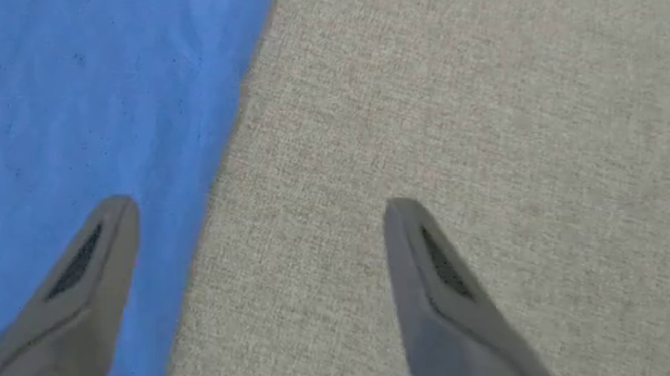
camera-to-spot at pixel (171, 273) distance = 195 mm.
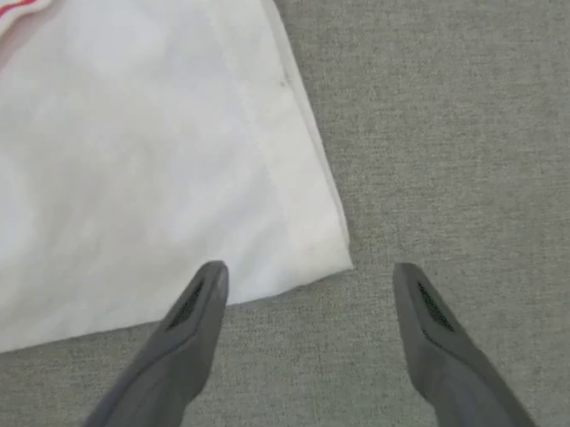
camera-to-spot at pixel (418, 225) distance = 139 mm.
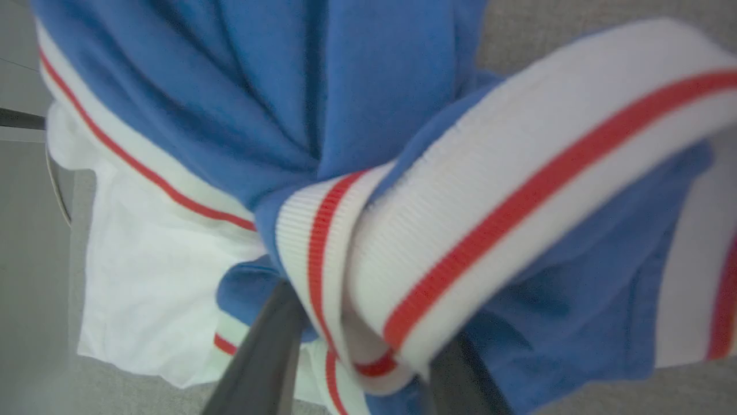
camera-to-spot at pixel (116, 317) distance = 134 mm.
